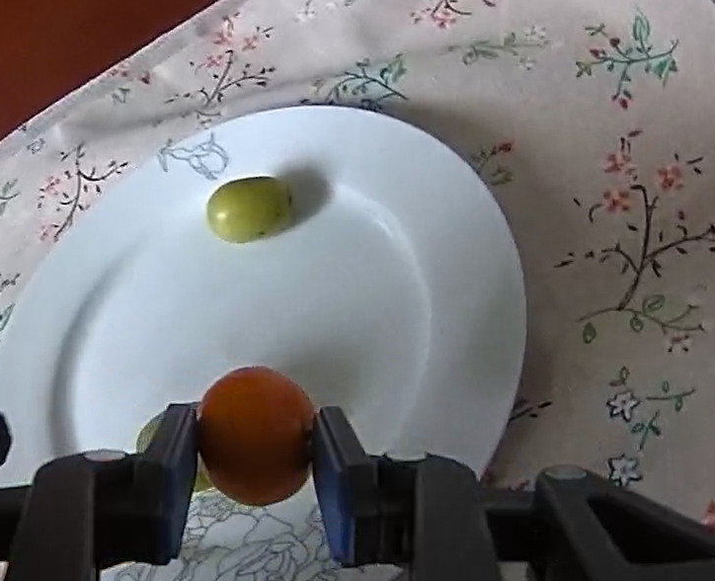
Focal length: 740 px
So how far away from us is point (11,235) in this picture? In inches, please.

Measured from the camera, point (11,235) is 13.0 inches away.

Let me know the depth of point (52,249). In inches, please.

Point (52,249) appears at a camera distance of 11.6 inches.

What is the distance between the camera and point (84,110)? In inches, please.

Along the camera's viewing axis, point (84,110) is 14.0 inches out.

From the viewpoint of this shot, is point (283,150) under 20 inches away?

yep

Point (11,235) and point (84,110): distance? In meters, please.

The direct distance between point (11,235) and point (84,110) works out to 0.077 meters.

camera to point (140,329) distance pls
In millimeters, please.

Looking through the camera, point (140,329) is about 267 millimeters away.

